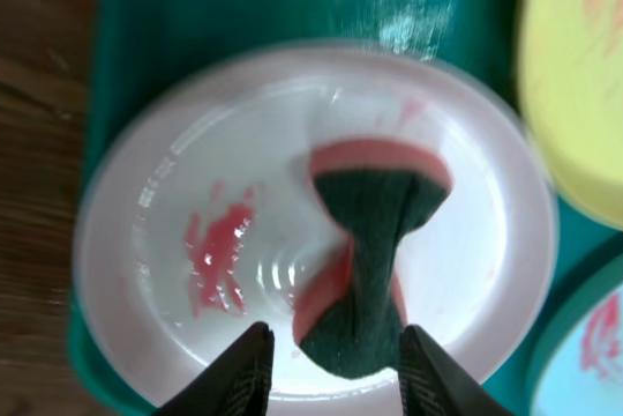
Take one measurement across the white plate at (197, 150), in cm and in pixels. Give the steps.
True size ≈ 18.0 cm
Edges: (76, 228), (556, 228)
Size in the image = 556 - 76 = 480 px
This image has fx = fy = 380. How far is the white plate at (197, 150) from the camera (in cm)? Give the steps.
Distance = focal length * true size / size in the image = 380 * 18.0 / 480 = 14.2 cm
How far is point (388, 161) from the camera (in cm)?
14.4
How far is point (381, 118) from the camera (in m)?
0.140
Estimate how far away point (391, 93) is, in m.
0.134
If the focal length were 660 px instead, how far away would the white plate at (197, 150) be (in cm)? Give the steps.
Distance = focal length * true size / size in the image = 660 * 18.0 / 480 = 24.8 cm
